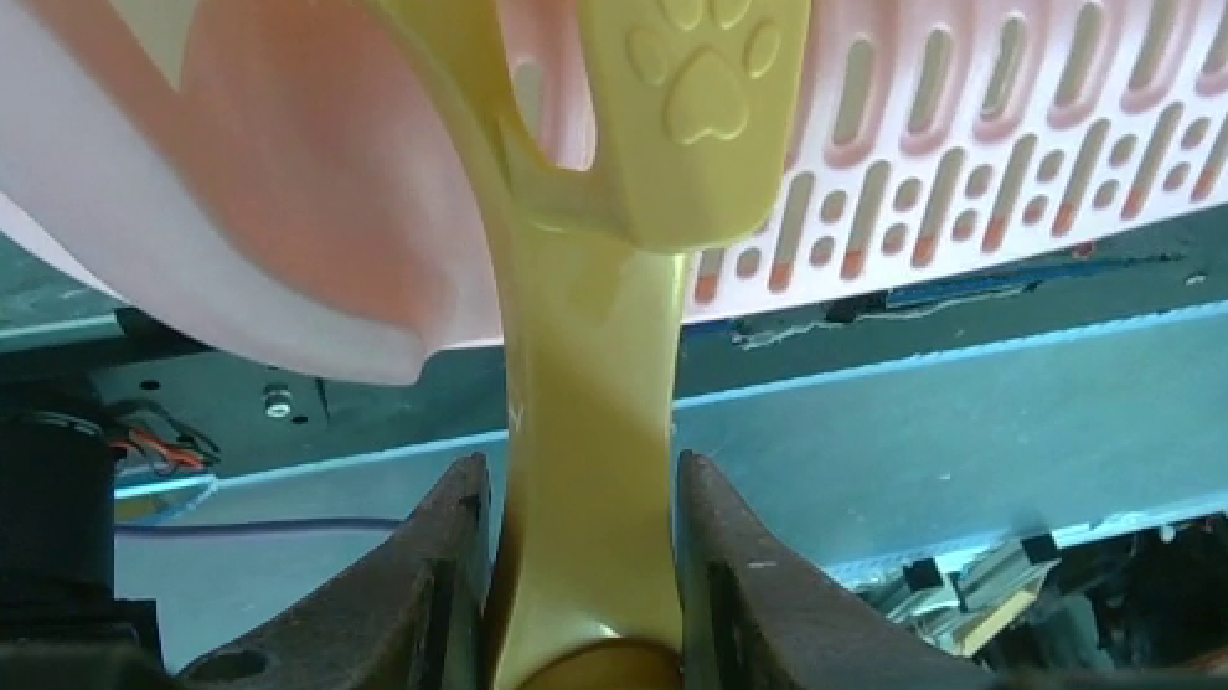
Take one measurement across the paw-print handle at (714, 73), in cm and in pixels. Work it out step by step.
Actual size ≈ 1.9 cm
Edge pixels: (589, 73), (800, 73)
Apparent size = 800 − 589 = 211 px
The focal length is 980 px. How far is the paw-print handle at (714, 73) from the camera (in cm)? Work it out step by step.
Depth = focal length × actual size ÷ apparent size = 980 × 1.9 ÷ 211 = 8.8 cm
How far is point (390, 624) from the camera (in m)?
0.084
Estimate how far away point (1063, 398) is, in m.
0.546
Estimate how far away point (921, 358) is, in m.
0.452
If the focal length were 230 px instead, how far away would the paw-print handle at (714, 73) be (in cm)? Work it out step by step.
Depth = focal length × actual size ÷ apparent size = 230 × 1.9 ÷ 211 = 2.1 cm
